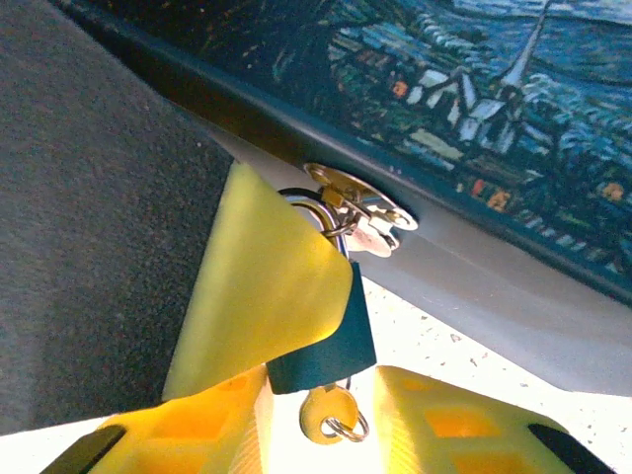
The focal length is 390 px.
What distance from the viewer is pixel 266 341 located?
0.065 meters

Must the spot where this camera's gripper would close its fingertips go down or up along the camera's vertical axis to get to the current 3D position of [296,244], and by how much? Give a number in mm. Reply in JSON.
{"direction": "up", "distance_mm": 34}

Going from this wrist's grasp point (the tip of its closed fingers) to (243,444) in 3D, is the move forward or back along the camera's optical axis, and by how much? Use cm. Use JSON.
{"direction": "back", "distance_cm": 3.2}

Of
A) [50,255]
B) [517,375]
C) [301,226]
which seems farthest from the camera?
[517,375]

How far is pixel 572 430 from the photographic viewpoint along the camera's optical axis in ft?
0.493

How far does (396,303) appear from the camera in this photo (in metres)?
0.164

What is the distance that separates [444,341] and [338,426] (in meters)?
0.088

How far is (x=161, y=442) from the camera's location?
2.37 inches

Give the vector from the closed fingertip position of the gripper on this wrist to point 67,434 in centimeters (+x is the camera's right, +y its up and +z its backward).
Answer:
(-12.3, -5.9, -9.2)

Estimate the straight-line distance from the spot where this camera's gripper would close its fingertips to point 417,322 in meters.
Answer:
0.080

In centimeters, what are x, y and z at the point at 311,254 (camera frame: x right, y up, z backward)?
(-0.1, -0.2, -6.9)

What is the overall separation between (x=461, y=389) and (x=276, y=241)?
1.92 inches

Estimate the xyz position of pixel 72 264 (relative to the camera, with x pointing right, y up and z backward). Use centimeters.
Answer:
(-2.9, -0.3, -4.5)

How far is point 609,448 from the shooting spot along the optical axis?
14.8 centimetres

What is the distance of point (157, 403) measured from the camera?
5.3 cm

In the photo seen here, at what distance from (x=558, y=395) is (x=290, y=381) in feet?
0.417

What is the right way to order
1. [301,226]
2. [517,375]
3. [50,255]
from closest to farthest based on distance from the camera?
[50,255] < [301,226] < [517,375]

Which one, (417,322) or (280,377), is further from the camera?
(417,322)

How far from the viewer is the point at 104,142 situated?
4.5 cm

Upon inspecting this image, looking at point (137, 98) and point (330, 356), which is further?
point (330, 356)

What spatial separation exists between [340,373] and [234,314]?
3.6cm

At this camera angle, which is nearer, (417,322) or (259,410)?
(259,410)

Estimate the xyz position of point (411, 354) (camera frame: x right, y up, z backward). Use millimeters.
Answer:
(39, -47, -162)

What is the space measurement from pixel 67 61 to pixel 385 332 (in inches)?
5.78

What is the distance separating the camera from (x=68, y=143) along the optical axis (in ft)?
0.141

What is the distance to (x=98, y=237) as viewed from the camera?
46mm
